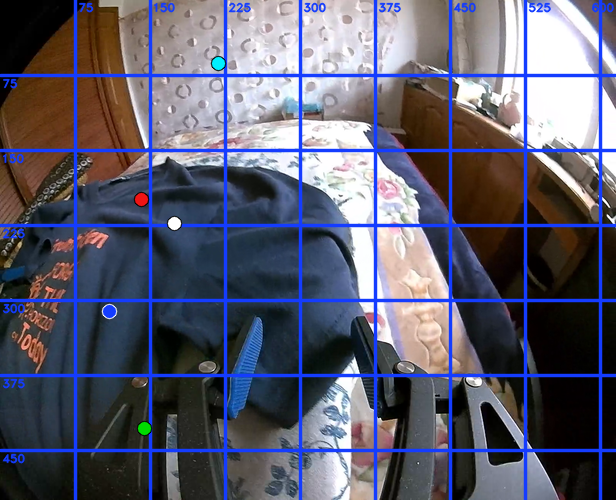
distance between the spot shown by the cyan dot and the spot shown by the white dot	195 cm
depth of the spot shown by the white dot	18 cm
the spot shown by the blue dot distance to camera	11 cm
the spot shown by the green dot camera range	4 cm
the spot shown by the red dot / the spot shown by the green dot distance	23 cm
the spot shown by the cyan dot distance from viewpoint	128 cm
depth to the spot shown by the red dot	20 cm
